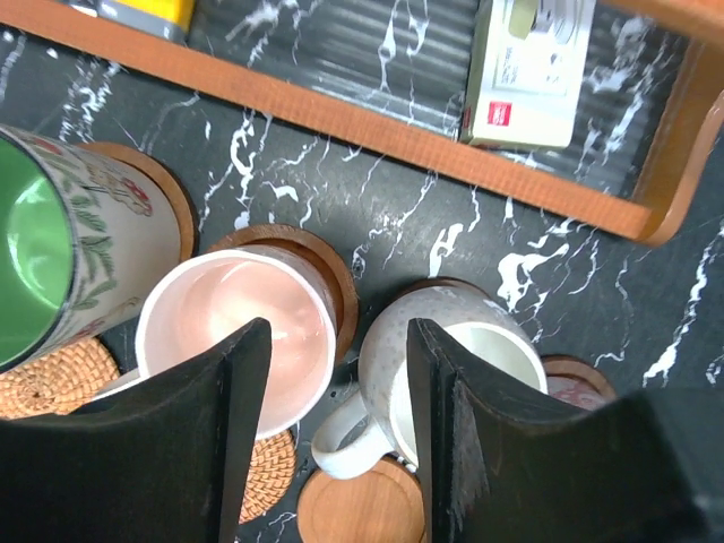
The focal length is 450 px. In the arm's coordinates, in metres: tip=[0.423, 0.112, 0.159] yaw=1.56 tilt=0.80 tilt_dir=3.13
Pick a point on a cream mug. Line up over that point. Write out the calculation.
Cream mug: at (460, 308)
Going straight down, the gripper lands at: (342, 286)
Error right in the image ≈ 0.058 m
Error up in the image ≈ -0.004 m
Image right, in the arm's axes = (cos(yaw), sin(yaw)) = (cos(1.56), sin(1.56)) = (0.011, 1.000)
Image up, in the arm's axes = (-sin(yaw), cos(yaw)) = (-1.000, 0.011)
Move = error right · image right + error up · image up = 0.058 · (0.011, 1.000) + (-0.004) · (-1.000, 0.011) = (0.005, 0.058) m
Goal = tip + move = (0.423, 0.112) + (0.005, 0.058) = (0.428, 0.170) m
Length of the move = √(0.005² + 0.058²) = 0.058 m
Lined up already (within 0.02 m)? 0.058 ≥ 0.02, so no
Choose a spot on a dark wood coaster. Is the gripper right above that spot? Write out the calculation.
Dark wood coaster: at (300, 242)
Going straight down, the gripper lands at: (342, 286)
Error right in the image ≈ -0.026 m
Error up in the image ≈ 0.027 m
Image right, in the arm's axes = (cos(yaw), sin(yaw)) = (cos(1.56), sin(1.56)) = (0.011, 1.000)
Image up, in the arm's axes = (-sin(yaw), cos(yaw)) = (-1.000, 0.011)
Move = error right · image right + error up · image up = -0.026 · (0.011, 1.000) + 0.027 · (-1.000, 0.011) = (-0.027, -0.026) m
Goal = tip + move = (0.423, 0.112) + (-0.027, -0.026) = (0.396, 0.086) m
Length of the move = √((-0.027)² + (-0.026)²) = 0.037 m
Lined up (within 0.02 m)? 0.037 ≥ 0.02, so no
